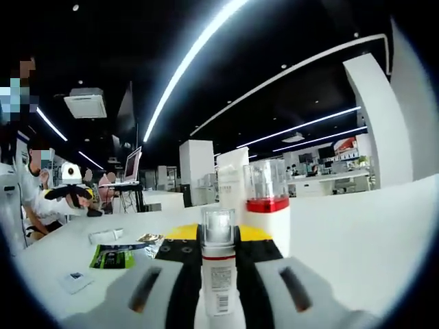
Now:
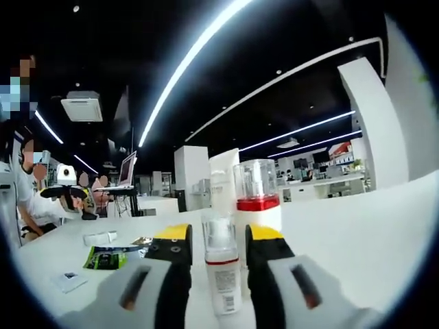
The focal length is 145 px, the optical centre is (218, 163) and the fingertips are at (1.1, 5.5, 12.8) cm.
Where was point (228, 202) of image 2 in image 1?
[236, 202]
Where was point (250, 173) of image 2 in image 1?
[260, 173]
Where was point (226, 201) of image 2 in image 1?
[234, 201]
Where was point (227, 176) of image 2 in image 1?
[236, 175]
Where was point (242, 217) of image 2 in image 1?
[252, 218]
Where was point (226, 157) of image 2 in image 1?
[234, 156]
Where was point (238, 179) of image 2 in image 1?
[247, 180]
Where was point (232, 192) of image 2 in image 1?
[242, 192]
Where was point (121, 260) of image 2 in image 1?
[127, 258]
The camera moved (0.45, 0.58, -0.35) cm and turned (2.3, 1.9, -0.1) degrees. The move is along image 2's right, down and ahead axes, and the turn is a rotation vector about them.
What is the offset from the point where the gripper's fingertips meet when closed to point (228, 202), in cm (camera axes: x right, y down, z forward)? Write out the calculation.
Same point in image 1: (236, 202)
Lens distortion: small
Without the rotation = (236, 202) rotated by (-2.3, -1.9, 0.1) degrees = (231, 208)
Shift in y = 208 - 202 = 6 px, too small to triangulate
Depth ≈ 15.9 cm
Right of the camera = (x - centre x) × depth / focal length = (228 - 218) × 15.9 / 145 = 1.1 cm
Down from the camera = (y - centre y) × depth / focal length = (202 - 163) × 15.9 / 145 = 4.3 cm
Offset = (right, down, depth) - fingertips = (1.1, 4.3, 15.9) - (1.1, 5.5, 12.8) = (0.0, -1.2, 3.1) cm
Is that point where the fingertips would close? no
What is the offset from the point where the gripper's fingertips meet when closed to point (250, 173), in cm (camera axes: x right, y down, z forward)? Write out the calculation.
Same point in image 1: (260, 173)
Lens distortion: small
Without the rotation = (260, 173) rotated by (-2.3, -1.9, 0.1) degrees = (255, 179)
Shift in y = 179 - 173 = 6 px, too small to triangulate
Depth ≈ 14.0 cm
Right of the camera = (x - centre x) × depth / focal length = (250 - 218) × 14.0 / 145 = 3.1 cm
Down from the camera = (y - centre y) × depth / focal length = (173 - 163) × 14.0 / 145 = 1.0 cm
Offset = (right, down, depth) - fingertips = (3.1, 1.0, 14.0) - (1.1, 5.5, 12.8) = (2.0, -4.5, 1.2) cm
Is that point where the fingertips would close? no
